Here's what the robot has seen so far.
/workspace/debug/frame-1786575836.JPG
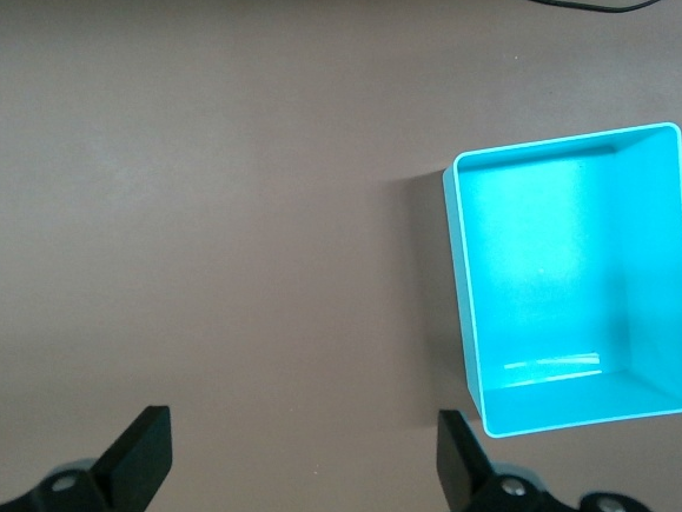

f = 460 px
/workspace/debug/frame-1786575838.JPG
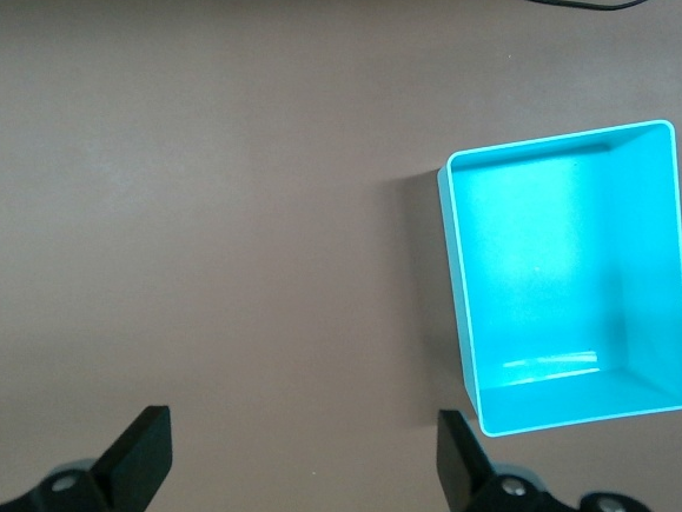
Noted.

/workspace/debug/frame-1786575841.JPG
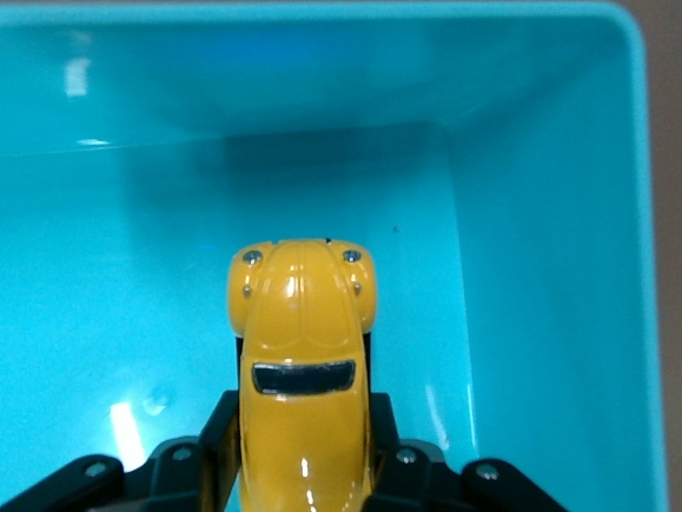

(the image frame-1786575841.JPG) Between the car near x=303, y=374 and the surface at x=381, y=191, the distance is 0.118 metres.
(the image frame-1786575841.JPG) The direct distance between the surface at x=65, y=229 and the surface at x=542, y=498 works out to 0.195 metres.
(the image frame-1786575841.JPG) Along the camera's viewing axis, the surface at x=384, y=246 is 0.226 metres out.
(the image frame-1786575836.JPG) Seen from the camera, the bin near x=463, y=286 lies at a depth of 0.543 metres.
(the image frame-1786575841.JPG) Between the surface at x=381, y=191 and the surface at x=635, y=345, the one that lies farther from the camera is the surface at x=381, y=191.
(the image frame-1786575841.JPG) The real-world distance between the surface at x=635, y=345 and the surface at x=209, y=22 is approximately 0.156 metres.
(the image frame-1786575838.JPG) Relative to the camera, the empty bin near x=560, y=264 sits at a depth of 0.594 metres.
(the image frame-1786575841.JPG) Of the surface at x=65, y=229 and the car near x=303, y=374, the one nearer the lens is the car near x=303, y=374.
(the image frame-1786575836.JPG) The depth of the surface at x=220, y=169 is 0.583 metres.
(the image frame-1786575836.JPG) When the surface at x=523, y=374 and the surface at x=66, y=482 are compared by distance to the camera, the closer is the surface at x=66, y=482.
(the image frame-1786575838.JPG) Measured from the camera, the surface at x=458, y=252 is 0.512 metres away.
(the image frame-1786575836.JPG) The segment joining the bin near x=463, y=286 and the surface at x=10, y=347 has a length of 0.606 metres.
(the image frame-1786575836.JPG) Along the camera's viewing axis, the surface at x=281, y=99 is 0.573 metres out.
